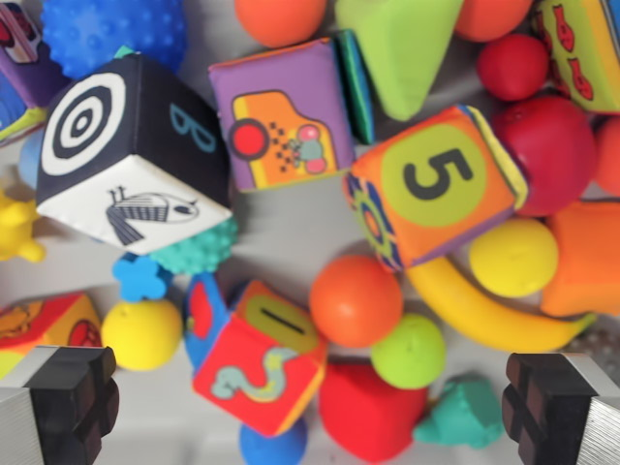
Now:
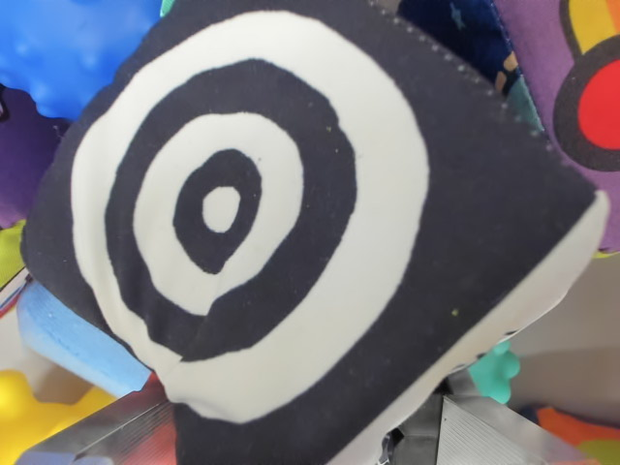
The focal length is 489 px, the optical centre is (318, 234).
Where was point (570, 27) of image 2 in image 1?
[234, 110]
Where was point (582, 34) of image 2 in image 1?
[237, 114]
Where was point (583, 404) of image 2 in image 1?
[279, 287]
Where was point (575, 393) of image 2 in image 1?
[276, 280]
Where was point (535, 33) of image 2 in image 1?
[223, 108]
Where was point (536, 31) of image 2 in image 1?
[223, 108]
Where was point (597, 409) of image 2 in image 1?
[285, 292]
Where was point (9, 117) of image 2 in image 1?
[38, 63]
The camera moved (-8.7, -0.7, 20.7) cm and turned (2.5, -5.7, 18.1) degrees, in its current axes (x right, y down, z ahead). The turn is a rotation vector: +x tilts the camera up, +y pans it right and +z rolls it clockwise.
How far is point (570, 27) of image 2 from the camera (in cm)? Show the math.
Match in image 1: (234, 110)
Lens distortion: small
Corrected for the turn = (234, 110) rotated by (-2.5, 5.7, -18.1) degrees = (253, 158)
Parallax in x = 253 − 570 = -317 px
Pixels from centre = 253 − 318 = -65 px
Depth = (focal length × move right − pixels from centre × move ahead) / parallax = (489 × (-8.7) − (-65) × 20.7) / (-317) = (-4254.3 − (-1345.5)) / (-317) = -2908.8 / (-317) = 9.2 cm
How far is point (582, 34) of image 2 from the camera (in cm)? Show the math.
Match in image 1: (237, 114)
Lens distortion: small
Corrected for the turn = (237, 114) rotated by (-2.5, 5.7, -18.1) degrees = (257, 160)
Parallax in x = 257 − 582 = -325 px
Pixels from centre = 257 − 318 = -61 px
Depth = (focal length × move right − pixels from centre × move ahead) / parallax = (489 × (-8.7) − (-61) × 20.7) / (-325) = (-4254.3 − (-1262.7)) / (-325) = -2991.6 / (-325) = 9.2 cm
